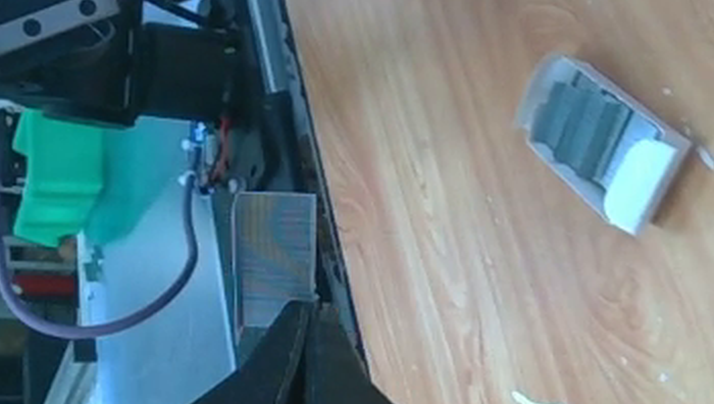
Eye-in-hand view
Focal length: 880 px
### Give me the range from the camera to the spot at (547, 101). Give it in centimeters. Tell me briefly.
The spot at (547, 101) sits 29.6 cm from the camera.

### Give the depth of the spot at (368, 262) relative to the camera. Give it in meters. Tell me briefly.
In this image, the depth of the spot at (368, 262) is roughly 0.429 m.

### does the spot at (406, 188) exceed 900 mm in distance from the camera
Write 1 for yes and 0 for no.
0

